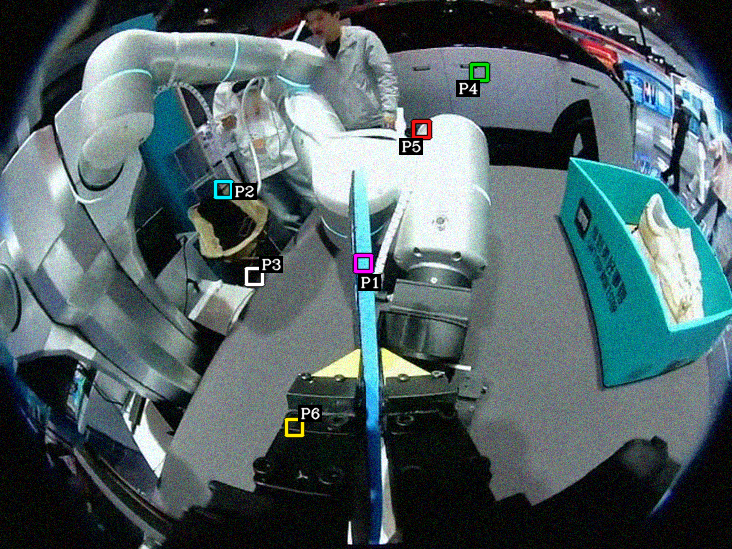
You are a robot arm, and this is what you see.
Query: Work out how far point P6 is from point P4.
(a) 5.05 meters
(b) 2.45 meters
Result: b
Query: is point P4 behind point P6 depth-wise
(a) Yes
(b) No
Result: a
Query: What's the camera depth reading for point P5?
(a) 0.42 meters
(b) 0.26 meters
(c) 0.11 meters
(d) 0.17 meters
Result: b
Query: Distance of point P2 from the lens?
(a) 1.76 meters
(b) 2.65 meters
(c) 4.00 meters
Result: a
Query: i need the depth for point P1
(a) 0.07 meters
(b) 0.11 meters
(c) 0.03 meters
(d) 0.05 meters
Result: b
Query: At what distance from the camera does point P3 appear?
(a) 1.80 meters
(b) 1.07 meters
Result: a
